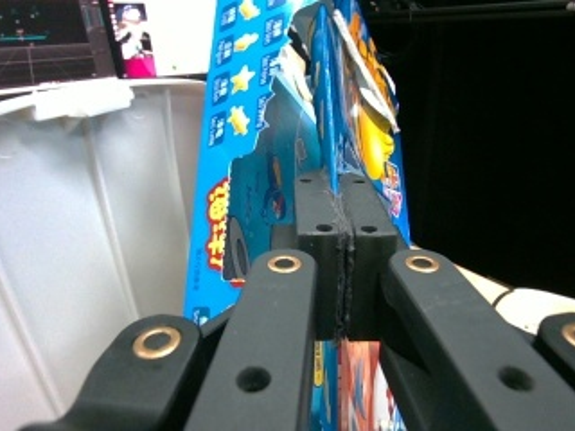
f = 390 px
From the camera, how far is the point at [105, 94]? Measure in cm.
10.6
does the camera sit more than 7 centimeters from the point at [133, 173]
Yep.
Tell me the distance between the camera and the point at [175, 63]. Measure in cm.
189.3
